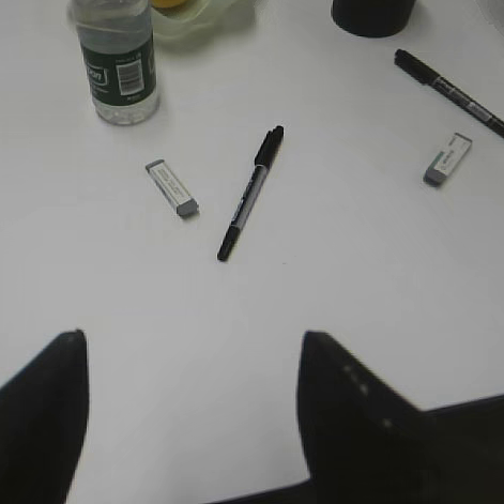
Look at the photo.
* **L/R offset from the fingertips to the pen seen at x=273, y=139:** right by 7.4 cm
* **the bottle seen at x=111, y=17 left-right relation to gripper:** left
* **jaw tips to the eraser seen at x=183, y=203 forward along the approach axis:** 28.3 cm
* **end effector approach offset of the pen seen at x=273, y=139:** 33.8 cm
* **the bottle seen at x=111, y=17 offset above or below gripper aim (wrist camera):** up by 7.8 cm
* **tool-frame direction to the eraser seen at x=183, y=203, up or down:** down
